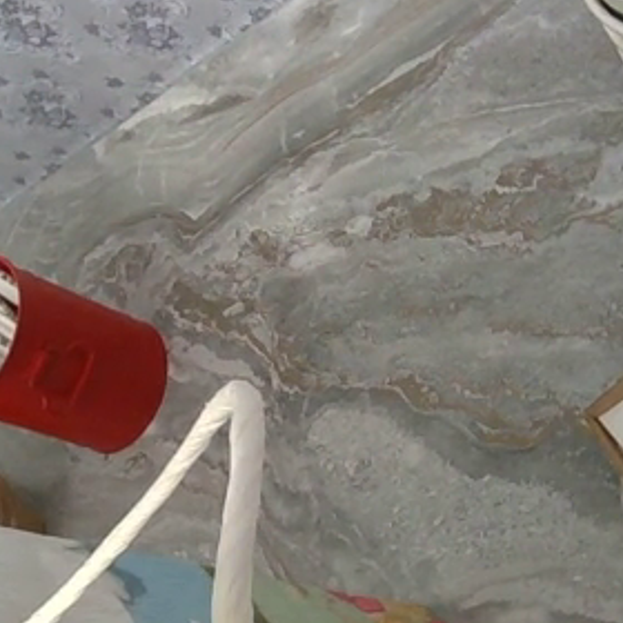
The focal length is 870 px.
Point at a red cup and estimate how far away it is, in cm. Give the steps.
Pixel: (81, 377)
Opposite edges: (43, 432), (84, 298)
Size in the image = sqrt((84 - 43)**2 + (432 - 298)**2) = 140 px
True size ~ 8.3 cm
Distance from the camera = focal length * true size / size in the image = 870 * 8.3 / 140 = 51.6 cm
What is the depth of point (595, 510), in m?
0.350
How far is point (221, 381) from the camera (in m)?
0.516
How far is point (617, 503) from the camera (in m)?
0.345
